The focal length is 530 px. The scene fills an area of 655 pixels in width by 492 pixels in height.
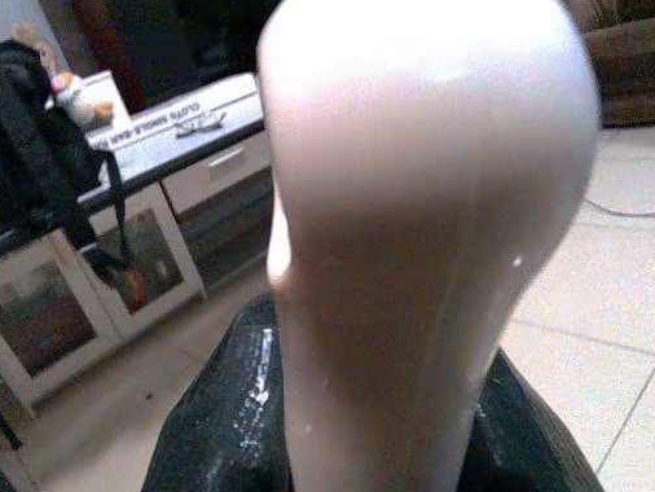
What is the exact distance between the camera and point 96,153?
2.960 feet

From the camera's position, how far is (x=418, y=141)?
0.171ft

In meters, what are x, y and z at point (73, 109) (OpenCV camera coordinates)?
(-0.436, -0.234, 0.890)

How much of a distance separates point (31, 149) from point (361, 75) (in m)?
0.835

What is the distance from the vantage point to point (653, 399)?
3.138 ft

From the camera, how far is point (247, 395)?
6.0cm

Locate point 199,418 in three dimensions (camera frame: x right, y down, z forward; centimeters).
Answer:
(-1.5, 2.0, 5.9)

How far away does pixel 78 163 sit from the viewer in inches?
33.91

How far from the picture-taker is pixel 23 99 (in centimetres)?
76.6

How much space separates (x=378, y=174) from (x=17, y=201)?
0.850m

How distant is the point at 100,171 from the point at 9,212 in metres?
0.175

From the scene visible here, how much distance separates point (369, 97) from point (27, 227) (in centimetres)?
87.6

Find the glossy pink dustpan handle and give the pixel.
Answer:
(426,236)

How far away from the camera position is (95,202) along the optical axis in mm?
875

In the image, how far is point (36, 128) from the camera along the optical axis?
30.02 inches
